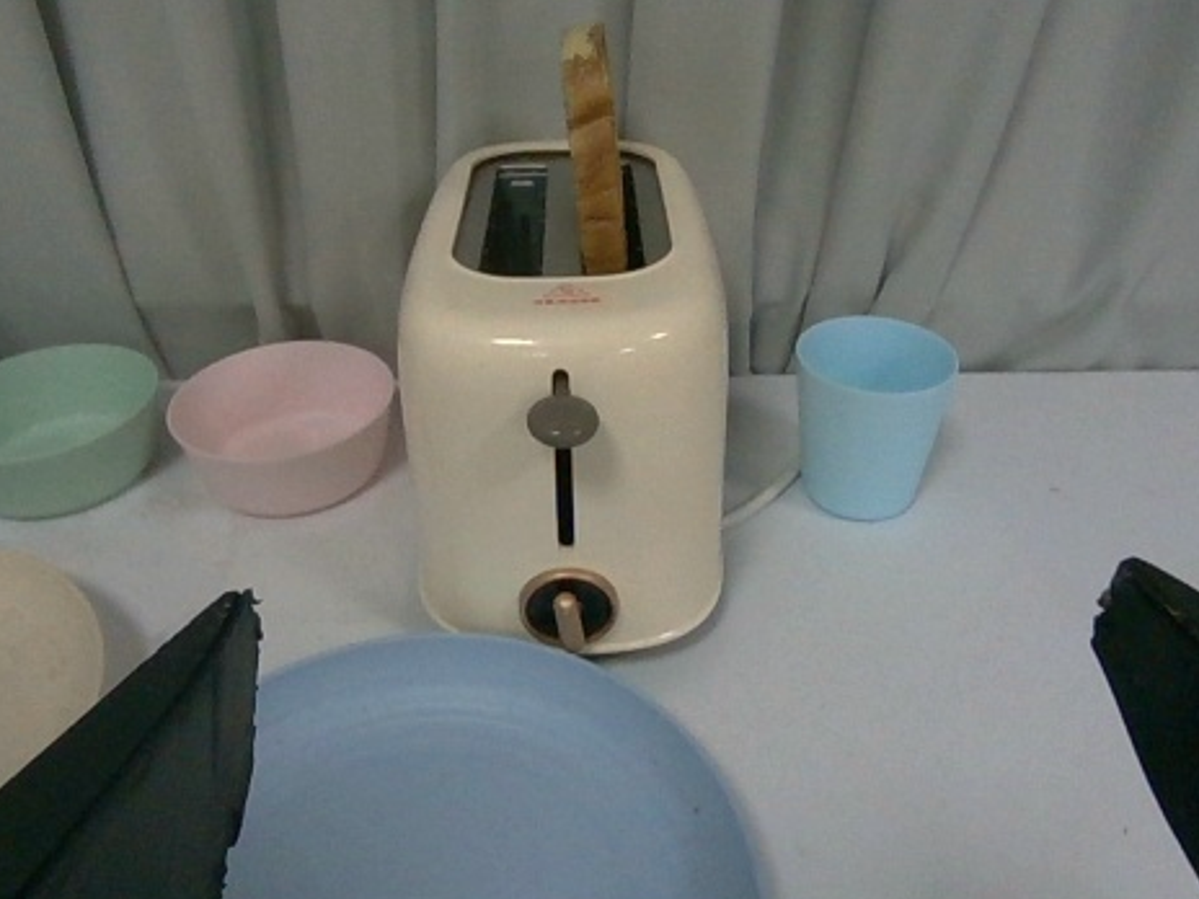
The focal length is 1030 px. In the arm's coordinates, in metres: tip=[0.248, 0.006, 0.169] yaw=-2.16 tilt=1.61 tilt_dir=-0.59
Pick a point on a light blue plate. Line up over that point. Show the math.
Light blue plate: pixel (489, 822)
Spot straight below the gripper: below the image
Error right in the image ~ -0.038 m
Error up in the image ~ 0.168 m
Image right, in the arm's axes = (cos(yaw), sin(yaw)) = (cos(-2.16), sin(-2.16)) = (-0.556, -0.831)
Image up, in the arm's axes = (-sin(yaw), cos(yaw)) = (0.831, -0.556)
Move = error right * image right + error up * image up = -0.038 * (-0.556, -0.831) + 0.168 * (0.831, -0.556) = (0.161, -0.062) m
Target = tip + move = (0.248, 0.006) + (0.161, -0.062) = (0.409, -0.056) m
Length of the move = sqrt(0.161**2 + (-0.062)**2) = 0.173 m
Lined up before moving (within 0.02 m)? 0.173 >= 0.02, so no
